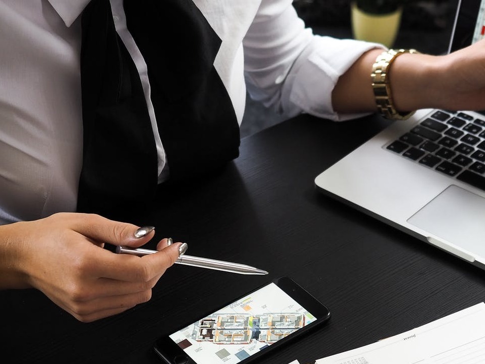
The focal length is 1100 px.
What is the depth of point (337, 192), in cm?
96.1
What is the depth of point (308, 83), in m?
1.086
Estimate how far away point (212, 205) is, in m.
0.968
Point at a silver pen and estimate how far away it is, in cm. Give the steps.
Pixel: (198, 261)
Endpoints: (116, 247), (266, 272)
Span in the image = √((266 − 116)² + (272 − 247)²) = 152 px
True span ≈ 11.8 cm
Depth = focal length × true span ÷ span in the image = 1100 × 11.8 ÷ 152 = 85.4 cm
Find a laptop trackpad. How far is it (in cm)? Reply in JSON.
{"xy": [480, 225], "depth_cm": 92.7}
